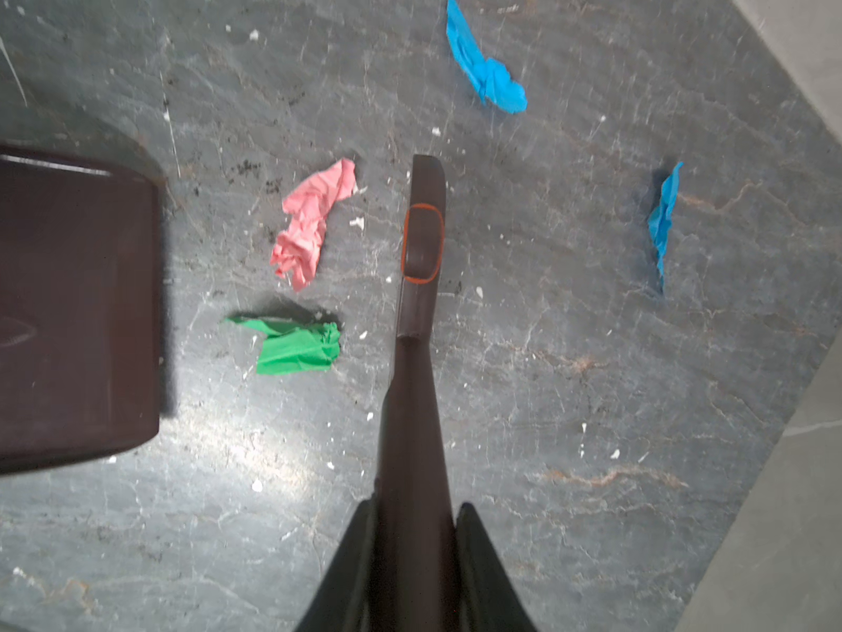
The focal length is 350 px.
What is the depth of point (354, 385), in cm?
28.0
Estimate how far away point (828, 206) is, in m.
0.37
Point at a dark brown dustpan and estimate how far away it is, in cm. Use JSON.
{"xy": [46, 233], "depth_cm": 22.4}
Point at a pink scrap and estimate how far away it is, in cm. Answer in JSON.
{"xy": [330, 185], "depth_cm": 26.0}
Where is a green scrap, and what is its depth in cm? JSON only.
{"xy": [299, 347], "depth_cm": 26.5}
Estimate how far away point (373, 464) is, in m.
0.29
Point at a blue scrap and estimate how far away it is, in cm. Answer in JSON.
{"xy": [488, 75], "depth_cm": 27.1}
